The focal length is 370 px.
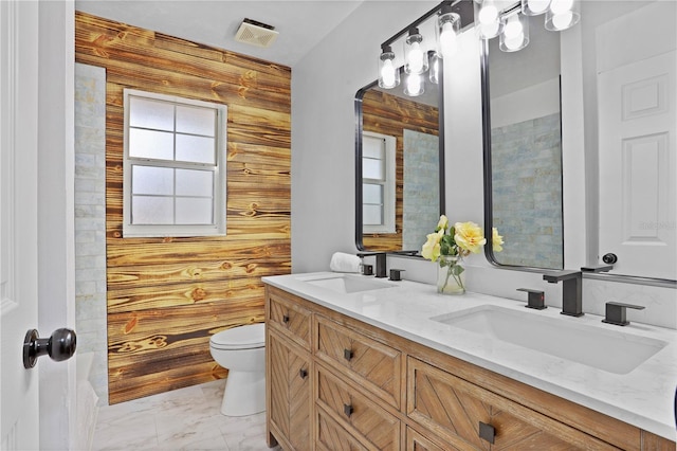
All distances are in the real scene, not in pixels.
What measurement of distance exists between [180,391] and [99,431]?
0.54 meters

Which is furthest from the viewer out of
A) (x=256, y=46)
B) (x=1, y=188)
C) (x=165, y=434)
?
(x=256, y=46)

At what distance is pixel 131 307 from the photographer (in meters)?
2.48

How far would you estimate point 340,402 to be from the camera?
132 centimetres

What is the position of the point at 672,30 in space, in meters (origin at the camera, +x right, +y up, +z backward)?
(0.91, 0.53, -1.01)

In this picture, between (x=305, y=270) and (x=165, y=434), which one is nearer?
(x=165, y=434)

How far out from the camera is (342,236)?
243 centimetres

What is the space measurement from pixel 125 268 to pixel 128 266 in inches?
0.9

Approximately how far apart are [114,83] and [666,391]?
2.98 m

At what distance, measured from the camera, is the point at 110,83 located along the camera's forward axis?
7.95ft

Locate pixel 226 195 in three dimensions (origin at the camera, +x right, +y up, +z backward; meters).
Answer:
(-0.84, 0.23, -2.80)

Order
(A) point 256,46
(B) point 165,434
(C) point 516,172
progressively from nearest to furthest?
(C) point 516,172
(B) point 165,434
(A) point 256,46

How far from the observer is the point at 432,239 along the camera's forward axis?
1515 millimetres

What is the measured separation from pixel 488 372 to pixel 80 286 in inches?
95.9

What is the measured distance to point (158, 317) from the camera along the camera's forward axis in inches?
101

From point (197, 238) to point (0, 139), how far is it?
2282mm

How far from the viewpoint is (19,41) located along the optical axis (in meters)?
0.55

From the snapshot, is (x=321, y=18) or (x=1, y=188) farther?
(x=321, y=18)

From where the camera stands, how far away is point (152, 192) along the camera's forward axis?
2602 mm

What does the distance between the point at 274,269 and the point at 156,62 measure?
1713mm

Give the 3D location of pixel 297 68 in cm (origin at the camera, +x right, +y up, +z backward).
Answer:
(-33, 126, -299)

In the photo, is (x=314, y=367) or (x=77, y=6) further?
(x=77, y=6)

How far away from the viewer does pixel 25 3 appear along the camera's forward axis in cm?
57
